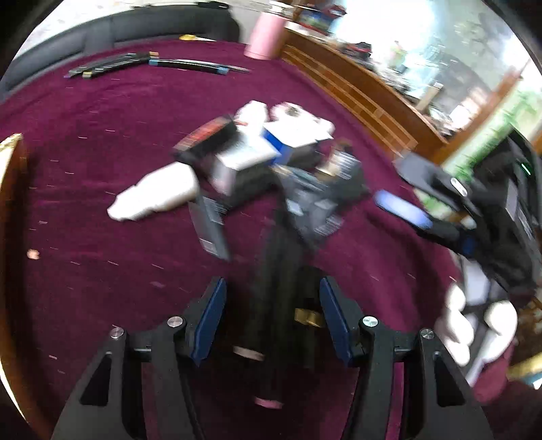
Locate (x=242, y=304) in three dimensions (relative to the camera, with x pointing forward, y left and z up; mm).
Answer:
(135, 20, -51)

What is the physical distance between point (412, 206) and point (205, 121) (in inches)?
9.72

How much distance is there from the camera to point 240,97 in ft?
0.872

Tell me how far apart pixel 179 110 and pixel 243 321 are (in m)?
0.244

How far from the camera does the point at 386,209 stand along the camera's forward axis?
191 millimetres

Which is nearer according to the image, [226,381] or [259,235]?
[226,381]

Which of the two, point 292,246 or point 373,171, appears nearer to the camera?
point 292,246

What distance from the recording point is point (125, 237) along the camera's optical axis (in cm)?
12.4

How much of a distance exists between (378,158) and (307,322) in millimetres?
315

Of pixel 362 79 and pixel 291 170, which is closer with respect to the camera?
pixel 291 170

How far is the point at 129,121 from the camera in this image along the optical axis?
17.4cm

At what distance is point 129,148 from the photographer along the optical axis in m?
0.159

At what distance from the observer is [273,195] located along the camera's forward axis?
19.2 cm

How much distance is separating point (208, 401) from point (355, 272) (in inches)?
6.44

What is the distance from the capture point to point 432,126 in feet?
1.906

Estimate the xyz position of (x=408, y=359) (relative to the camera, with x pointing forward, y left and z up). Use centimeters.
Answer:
(6.2, -5.9, -5.6)

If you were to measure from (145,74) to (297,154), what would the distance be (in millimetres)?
307

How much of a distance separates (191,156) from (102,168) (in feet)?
0.317

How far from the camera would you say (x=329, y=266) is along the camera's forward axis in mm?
175

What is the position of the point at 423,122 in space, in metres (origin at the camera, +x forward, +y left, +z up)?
(0.592, -0.619, 0.436)

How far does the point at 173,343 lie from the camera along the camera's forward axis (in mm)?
62

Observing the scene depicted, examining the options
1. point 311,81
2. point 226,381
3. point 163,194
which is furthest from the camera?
point 311,81

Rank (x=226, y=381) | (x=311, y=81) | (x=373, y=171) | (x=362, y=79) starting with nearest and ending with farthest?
(x=226, y=381) → (x=373, y=171) → (x=311, y=81) → (x=362, y=79)
